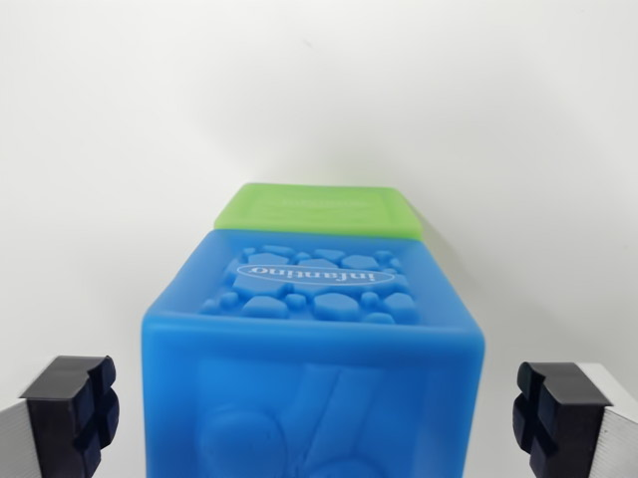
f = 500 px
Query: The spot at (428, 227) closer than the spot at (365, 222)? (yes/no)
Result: no
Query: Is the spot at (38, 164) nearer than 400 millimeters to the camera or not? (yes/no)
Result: yes
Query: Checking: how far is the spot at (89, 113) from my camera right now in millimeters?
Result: 168 millimeters
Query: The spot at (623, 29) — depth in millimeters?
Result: 164 millimeters
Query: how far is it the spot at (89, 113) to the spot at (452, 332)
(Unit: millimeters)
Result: 144 millimeters
